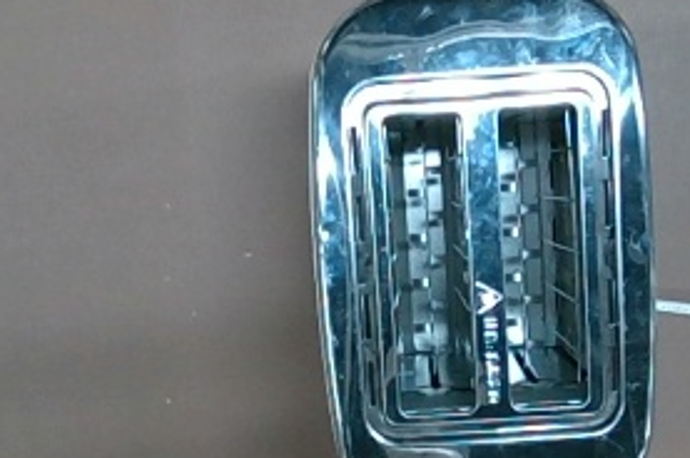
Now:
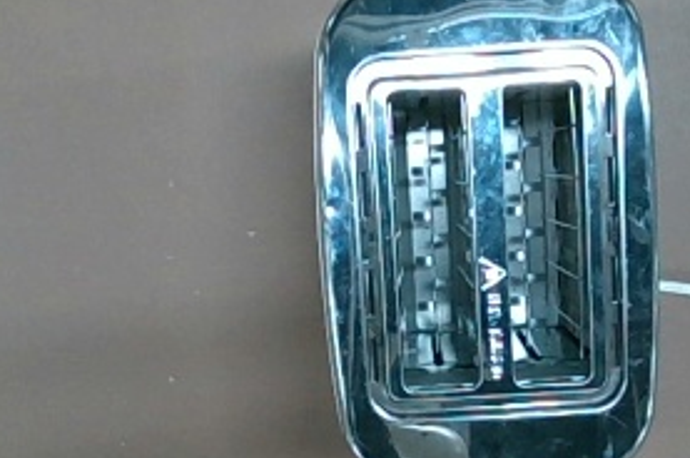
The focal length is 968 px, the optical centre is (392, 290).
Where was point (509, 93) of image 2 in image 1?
[504, 115]
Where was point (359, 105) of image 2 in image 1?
[355, 129]
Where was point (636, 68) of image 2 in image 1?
[631, 90]
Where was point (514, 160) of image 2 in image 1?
[510, 181]
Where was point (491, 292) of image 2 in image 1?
[488, 316]
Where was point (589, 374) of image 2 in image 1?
[586, 398]
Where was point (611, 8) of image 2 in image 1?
[606, 31]
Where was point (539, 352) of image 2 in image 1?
[536, 373]
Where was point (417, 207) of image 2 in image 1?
[413, 229]
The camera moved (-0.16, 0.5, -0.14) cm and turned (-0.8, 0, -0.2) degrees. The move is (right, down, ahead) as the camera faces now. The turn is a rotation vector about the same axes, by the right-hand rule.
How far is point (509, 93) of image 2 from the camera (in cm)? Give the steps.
In image 1: (504, 115)
Lens distortion: small
With the camera's turn undone = (504, 115) rotated by (0.8, 0, 0.2) degrees = (505, 101)
Disparity in y = 101 - 93 = 8 px, too small to triangulate
Depth by eye: about 44.6 cm
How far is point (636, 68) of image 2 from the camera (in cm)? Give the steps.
In image 1: (631, 90)
Lens distortion: small
With the camera's turn undone = (631, 90) rotated by (0.8, 0, 0.2) degrees = (632, 77)
Disparity in y = 77 - 68 = 9 px, too small to triangulate
Depth by eye: about 43.1 cm
